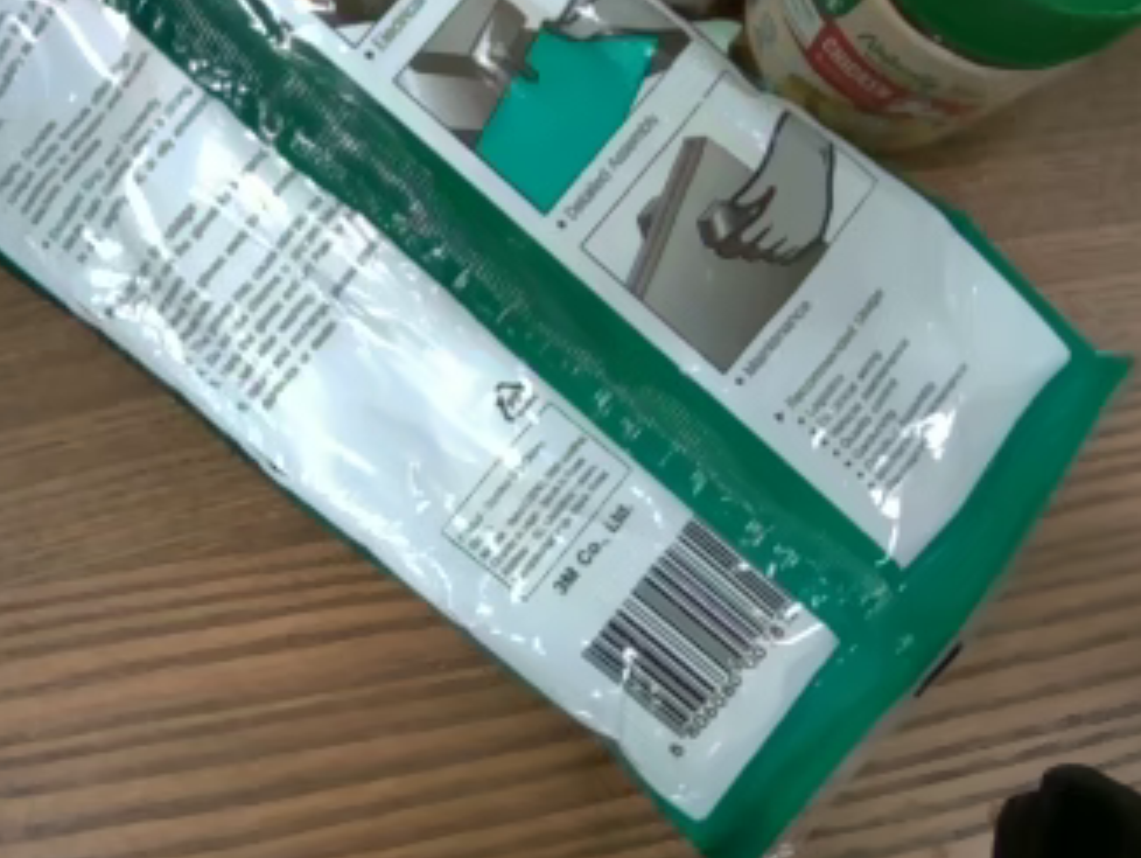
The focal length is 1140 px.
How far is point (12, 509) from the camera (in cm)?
24.6
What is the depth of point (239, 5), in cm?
21.2
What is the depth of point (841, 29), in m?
0.23
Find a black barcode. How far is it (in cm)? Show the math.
Location: (687, 632)
Endpoints: (637, 698), (745, 565)
Span in the image = √((745 − 637)² + (698 − 565)²) = 171 px
Physical span ≈ 3.5 cm
Distance from the camera = focal length × physical span ÷ span in the image = 1140 × 3.5 ÷ 171 = 23.3 cm
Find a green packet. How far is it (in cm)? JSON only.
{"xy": [673, 390], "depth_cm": 22.5}
